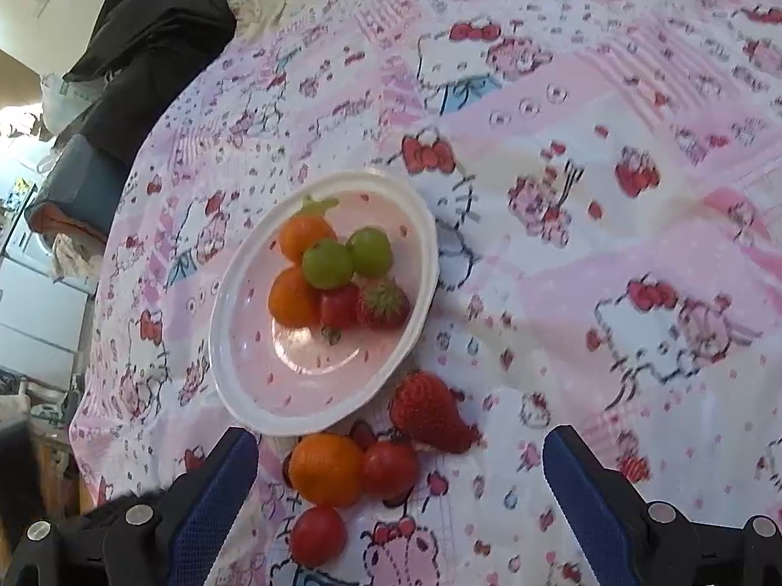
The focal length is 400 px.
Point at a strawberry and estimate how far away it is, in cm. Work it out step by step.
Position in the image: (424, 411)
Edges: (399, 385), (465, 451)
Size in the image = √((465 − 399)² + (451 − 385)²) = 93 px
Real size ≈ 4.8 cm
Distance from the camera = focal length × real size / size in the image = 400 × 4.8 / 93 = 20.6 cm
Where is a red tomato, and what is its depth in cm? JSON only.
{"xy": [319, 534], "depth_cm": 18.3}
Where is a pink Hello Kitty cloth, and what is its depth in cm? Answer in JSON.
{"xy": [664, 131], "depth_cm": 17.4}
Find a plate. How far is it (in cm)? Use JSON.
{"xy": [284, 382], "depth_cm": 27.6}
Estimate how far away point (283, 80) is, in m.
0.45
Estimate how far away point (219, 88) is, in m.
0.56
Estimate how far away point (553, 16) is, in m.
0.25
